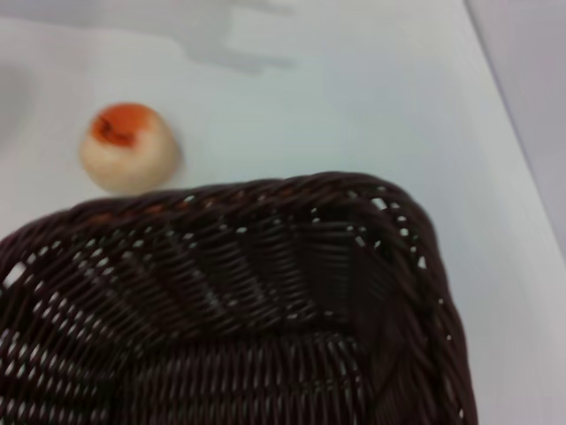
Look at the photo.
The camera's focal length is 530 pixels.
Which is further off, pixel (516, 397) or pixel (219, 73)?
Pixel (219, 73).
What depth does the camera see pixel (386, 97) at, in inches? A rough figure will do.
18 inches.
Using depth, how far is pixel (485, 161) from pixel (386, 97), in inches? A rough figure will do.
4 inches.
Tell me the distance between the camera and pixel (53, 21). Report lengths in inches. A rough figure will do.
19 inches.
What's the as-the-crow-flies distance from pixel (516, 397) to pixel (219, 73), in inches? A rough figure will do.
13 inches.
Estimate the distance from the camera to pixel (485, 161). Report lengths in inches. A rough figure will do.
17 inches.
